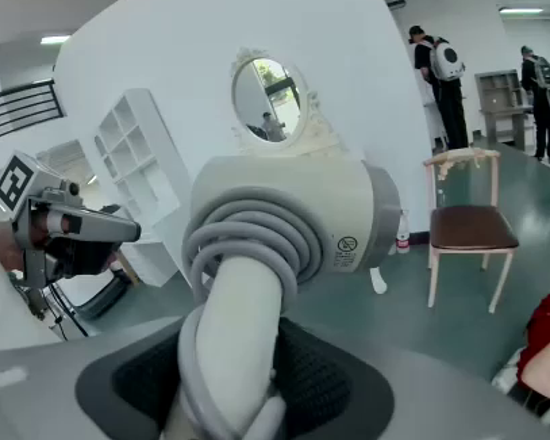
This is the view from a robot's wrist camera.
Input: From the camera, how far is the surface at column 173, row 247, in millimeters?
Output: 1641 mm
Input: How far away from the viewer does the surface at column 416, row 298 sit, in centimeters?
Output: 104.1 cm
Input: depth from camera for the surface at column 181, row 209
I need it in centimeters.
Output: 176.9 cm
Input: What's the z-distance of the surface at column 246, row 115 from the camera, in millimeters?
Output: 1384 mm
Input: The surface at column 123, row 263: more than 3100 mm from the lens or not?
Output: No
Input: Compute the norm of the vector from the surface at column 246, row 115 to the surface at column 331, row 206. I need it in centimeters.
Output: 149.4 cm
